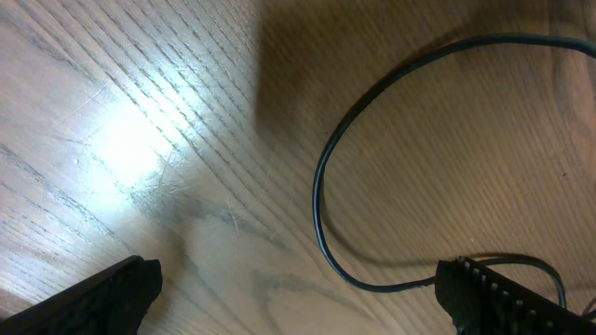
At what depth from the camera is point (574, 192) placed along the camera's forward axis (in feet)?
0.661

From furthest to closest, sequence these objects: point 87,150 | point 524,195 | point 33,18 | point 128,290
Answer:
point 524,195, point 87,150, point 33,18, point 128,290

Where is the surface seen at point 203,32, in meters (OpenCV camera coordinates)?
(-0.046, -0.065, 0.143)

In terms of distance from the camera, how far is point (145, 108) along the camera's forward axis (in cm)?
15.7

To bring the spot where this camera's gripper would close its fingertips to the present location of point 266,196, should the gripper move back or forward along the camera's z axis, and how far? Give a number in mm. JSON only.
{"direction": "forward", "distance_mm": 91}

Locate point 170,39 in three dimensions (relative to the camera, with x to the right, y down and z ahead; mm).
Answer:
(-62, -62, 144)

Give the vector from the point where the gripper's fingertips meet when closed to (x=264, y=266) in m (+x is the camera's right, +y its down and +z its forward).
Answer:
(-0.024, 0.035, 0.116)

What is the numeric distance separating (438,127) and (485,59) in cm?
4.2

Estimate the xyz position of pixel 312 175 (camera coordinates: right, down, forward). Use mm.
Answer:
(7, 4, 182)

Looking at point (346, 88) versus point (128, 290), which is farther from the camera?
point (346, 88)

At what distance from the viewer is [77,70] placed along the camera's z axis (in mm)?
147

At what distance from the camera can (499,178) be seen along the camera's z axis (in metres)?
0.192

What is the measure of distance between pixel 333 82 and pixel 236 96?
52mm

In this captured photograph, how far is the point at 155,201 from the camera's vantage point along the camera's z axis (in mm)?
182

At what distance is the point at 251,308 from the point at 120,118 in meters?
0.161

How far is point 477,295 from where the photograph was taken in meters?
0.081

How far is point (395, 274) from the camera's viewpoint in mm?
224

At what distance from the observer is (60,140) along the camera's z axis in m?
0.162

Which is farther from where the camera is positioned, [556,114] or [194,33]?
[556,114]

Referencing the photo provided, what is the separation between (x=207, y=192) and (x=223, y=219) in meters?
0.021

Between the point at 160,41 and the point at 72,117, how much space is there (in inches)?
2.52

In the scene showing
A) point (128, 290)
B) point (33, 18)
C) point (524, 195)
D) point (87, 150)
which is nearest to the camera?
point (128, 290)

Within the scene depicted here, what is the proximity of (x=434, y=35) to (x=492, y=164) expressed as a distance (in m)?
0.090

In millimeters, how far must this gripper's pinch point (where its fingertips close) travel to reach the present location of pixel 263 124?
93

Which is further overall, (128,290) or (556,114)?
(556,114)

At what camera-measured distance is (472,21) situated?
149mm

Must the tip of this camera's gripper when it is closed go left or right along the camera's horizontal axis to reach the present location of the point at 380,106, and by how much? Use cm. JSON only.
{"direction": "right", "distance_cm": 4.5}
